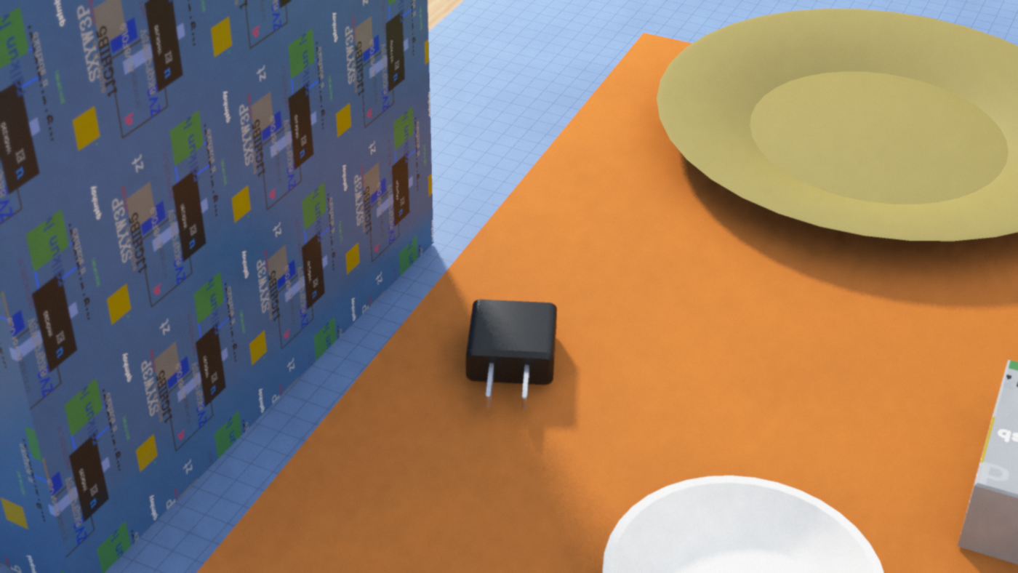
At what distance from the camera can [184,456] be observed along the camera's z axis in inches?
19.29

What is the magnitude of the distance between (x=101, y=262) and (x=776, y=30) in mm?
418

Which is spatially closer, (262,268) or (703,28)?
(262,268)

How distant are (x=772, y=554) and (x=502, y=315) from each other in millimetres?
137

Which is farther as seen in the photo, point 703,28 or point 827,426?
point 703,28

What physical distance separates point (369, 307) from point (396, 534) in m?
0.121

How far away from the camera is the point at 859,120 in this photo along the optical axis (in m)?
0.687

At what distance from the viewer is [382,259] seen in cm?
57.5

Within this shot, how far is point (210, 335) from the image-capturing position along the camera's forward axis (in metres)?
0.483

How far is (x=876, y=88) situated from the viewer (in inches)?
27.97

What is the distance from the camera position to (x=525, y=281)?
593 millimetres

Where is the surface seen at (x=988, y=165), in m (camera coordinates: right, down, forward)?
(0.211, -0.053, 0.657)

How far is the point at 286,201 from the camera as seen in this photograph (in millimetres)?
500

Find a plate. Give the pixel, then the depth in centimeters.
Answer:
(854, 121), 68.6 centimeters

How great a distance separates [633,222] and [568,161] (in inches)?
2.14

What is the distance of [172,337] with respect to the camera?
18.25 inches

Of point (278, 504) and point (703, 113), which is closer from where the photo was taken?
point (278, 504)

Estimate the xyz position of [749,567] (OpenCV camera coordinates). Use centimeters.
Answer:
(7.5, 8.8, 46.8)
